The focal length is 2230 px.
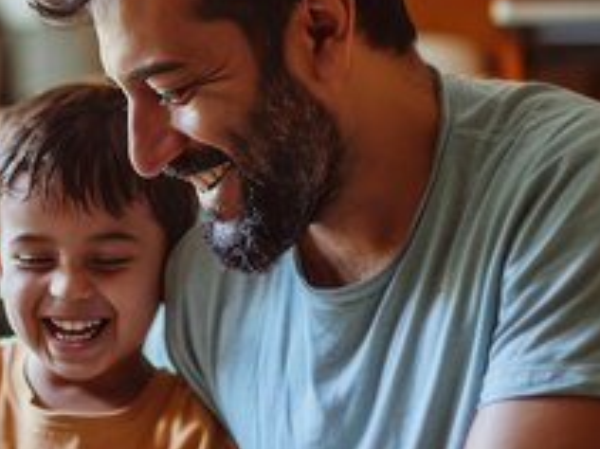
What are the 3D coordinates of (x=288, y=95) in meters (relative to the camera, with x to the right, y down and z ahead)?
(-0.01, -0.09, 1.52)

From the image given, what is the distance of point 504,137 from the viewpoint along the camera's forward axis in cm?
152

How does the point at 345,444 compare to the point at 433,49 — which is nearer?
the point at 345,444

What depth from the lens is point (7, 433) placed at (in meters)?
1.66

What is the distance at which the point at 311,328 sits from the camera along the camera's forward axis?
1.57 m

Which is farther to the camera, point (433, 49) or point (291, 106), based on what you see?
point (433, 49)

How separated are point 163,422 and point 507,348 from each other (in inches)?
13.2

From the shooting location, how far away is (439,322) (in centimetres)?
149

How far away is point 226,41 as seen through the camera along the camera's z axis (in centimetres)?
149

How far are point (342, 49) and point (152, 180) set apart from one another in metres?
0.19

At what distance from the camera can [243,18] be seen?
1503mm

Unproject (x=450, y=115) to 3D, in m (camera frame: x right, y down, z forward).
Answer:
(0.10, -0.08, 1.56)

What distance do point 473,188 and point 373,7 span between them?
16cm

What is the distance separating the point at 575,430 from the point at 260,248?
0.29 m

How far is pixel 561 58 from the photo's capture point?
3.14 meters

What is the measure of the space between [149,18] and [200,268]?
252mm

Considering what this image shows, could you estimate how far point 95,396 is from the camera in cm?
167

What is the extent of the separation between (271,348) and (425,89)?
22 centimetres

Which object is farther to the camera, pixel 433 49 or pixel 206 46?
pixel 433 49

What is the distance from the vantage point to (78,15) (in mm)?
1539

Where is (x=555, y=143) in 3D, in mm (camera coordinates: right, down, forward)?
(165, -53, 1463)
